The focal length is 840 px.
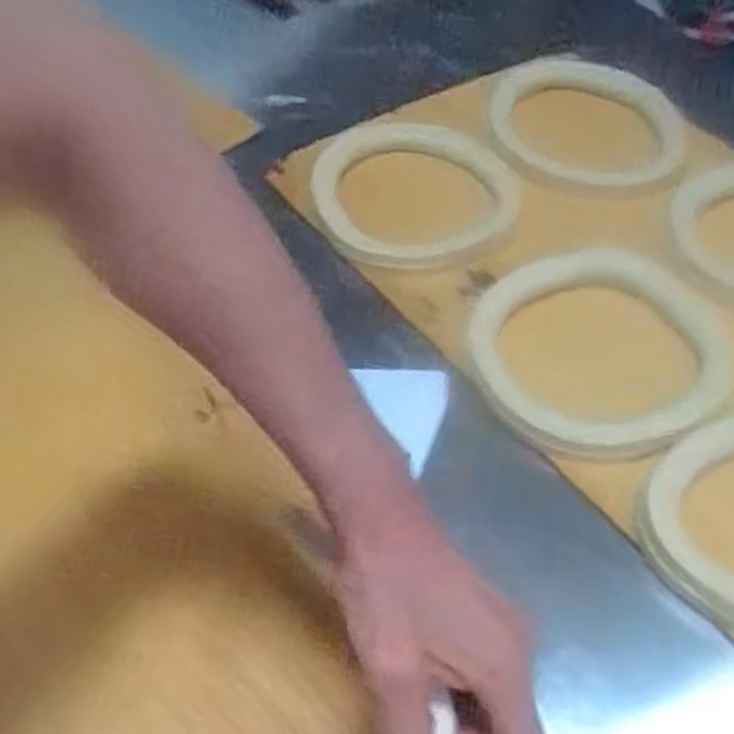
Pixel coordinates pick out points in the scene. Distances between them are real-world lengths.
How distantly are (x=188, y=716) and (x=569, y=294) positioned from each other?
0.495 m

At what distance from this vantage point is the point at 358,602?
0.347 meters

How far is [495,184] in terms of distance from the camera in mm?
952

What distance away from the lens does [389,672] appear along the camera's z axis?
33.4 cm

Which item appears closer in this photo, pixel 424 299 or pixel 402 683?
pixel 402 683

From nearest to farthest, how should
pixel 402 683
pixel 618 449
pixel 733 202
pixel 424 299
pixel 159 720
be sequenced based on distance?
pixel 402 683, pixel 159 720, pixel 618 449, pixel 424 299, pixel 733 202

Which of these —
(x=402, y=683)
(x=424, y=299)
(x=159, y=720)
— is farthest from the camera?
(x=424, y=299)

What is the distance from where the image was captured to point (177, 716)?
517 mm

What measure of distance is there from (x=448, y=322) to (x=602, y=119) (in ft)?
1.875

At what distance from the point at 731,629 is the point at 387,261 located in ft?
1.484

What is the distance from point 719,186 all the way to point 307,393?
72.2 centimetres

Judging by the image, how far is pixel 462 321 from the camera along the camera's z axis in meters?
0.779

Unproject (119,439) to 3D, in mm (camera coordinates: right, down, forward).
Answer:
(-194, 57, 661)

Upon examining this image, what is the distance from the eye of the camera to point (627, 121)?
1.189m

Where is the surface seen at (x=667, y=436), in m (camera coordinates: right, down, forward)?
(0.234, 0.054, 0.650)

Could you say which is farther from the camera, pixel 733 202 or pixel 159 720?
pixel 733 202

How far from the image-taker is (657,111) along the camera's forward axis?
46.52 inches

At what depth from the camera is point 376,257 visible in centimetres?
83.1

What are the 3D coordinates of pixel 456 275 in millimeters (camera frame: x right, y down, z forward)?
(87, -89, 819)

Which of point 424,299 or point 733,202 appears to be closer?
point 424,299

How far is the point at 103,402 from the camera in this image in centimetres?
65.7

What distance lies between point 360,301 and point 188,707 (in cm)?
40.1

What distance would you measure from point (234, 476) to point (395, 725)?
1.169 feet
